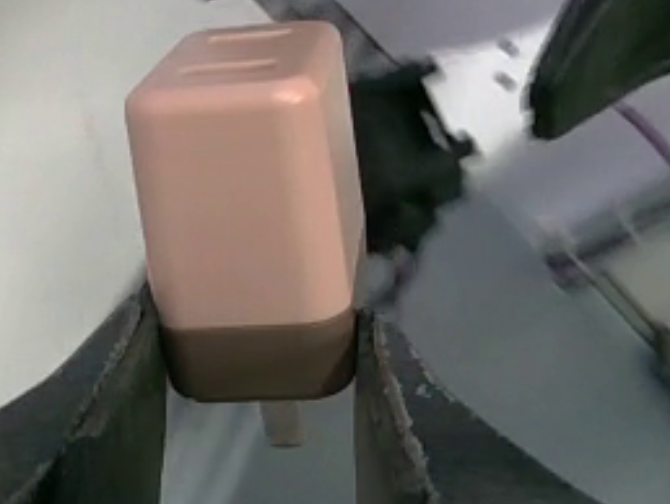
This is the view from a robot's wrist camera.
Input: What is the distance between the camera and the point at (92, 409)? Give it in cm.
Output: 10.3 cm or so.
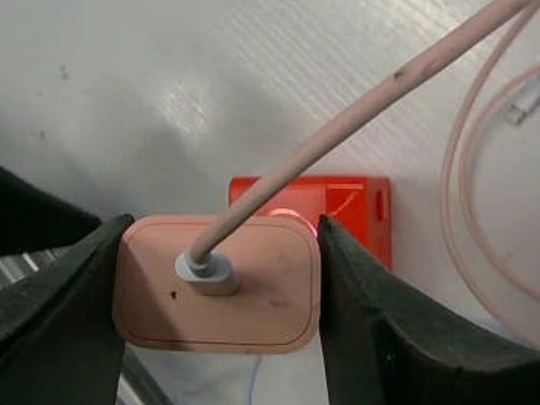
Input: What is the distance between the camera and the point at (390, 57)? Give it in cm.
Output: 28.7 cm or so.
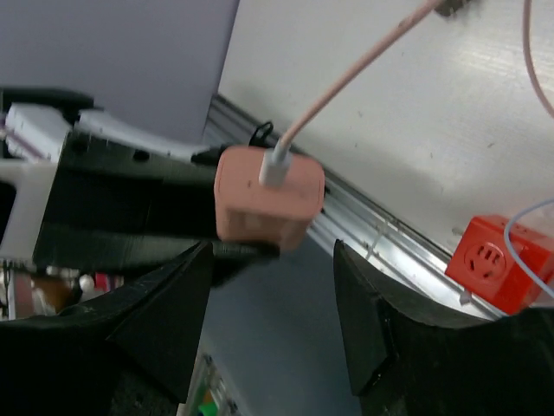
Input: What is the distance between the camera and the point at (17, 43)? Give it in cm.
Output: 51.2 cm or so.
